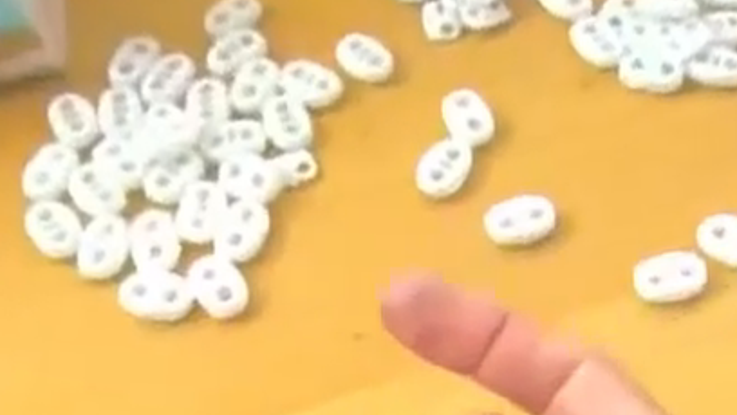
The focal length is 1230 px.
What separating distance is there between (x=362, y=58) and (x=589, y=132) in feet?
0.28

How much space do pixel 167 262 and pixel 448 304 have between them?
0.15 metres

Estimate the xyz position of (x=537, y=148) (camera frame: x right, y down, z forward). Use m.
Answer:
(0.057, -0.020, 0.417)

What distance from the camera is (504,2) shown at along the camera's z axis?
450mm

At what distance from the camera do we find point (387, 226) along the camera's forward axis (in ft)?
1.32

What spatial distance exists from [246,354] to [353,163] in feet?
0.25

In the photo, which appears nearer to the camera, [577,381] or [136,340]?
[577,381]

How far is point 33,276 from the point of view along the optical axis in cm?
40.8

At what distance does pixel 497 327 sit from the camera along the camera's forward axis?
0.871 feet

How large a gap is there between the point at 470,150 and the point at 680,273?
0.269ft

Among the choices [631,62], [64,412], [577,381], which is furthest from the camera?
[631,62]

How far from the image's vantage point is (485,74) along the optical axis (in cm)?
43.5

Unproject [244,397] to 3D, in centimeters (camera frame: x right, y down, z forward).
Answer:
(-3.8, 5.8, 38.0)

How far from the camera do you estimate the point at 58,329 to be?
398 mm

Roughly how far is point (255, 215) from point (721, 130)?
16.0cm

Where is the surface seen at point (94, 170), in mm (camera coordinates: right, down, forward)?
(-90, -12, 420)

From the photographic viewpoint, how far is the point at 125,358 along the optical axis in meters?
0.39

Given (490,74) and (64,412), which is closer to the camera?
(64,412)

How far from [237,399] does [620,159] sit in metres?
0.15

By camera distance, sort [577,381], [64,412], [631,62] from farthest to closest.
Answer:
[631,62] > [64,412] > [577,381]

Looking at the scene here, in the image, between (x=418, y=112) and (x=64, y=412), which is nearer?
(x=64, y=412)

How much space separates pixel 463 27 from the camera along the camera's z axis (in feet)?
1.46

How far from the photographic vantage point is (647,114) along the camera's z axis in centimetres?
42.1
